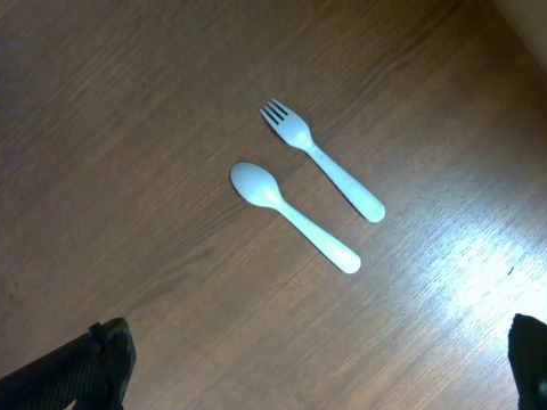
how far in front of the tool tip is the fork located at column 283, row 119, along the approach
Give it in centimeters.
Looks like 28.3 centimeters.
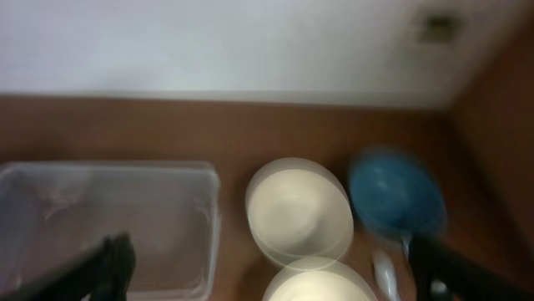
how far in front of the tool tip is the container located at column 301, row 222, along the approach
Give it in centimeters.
Looks like 32.0 centimeters.
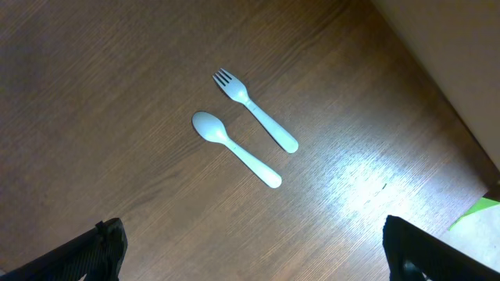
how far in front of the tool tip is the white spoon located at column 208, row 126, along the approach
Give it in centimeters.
Looks like 25.6 centimeters.
